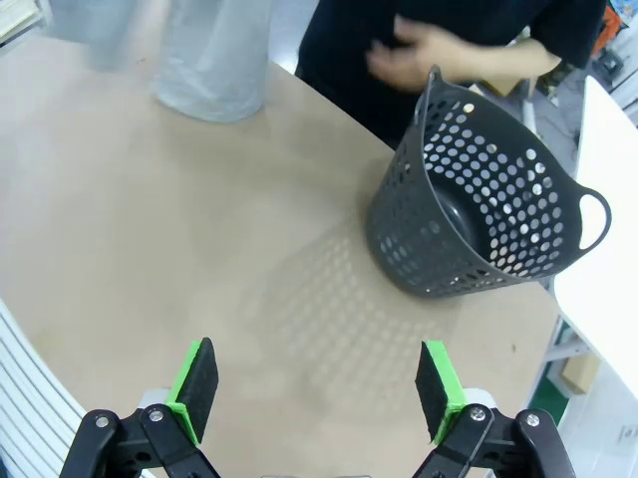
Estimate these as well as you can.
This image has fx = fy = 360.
Judge whether the point at (x=562, y=152) lies more than 3 metres away from the camera.
Answer:
No.
Judge whether the point at (x=392, y=357) lies more than 1 metre away from the camera.
Answer:
No.
Judge whether the basket located at (x=479, y=200) lies more than 1 metre away from the camera.
Answer:
No.
Judge whether the point at (x=491, y=230) lies more than 1 metre away from the camera.
Answer:
No.
Judge whether the point at (x=248, y=412) lies more than 0.24 metres away from the camera.
Answer:
Yes.
Judge whether the point at (x=549, y=225) lies more than 0.8 metres away from the camera.
Answer:
No.
depth from camera for the point at (x=572, y=208)
Answer:
~0.370 metres.
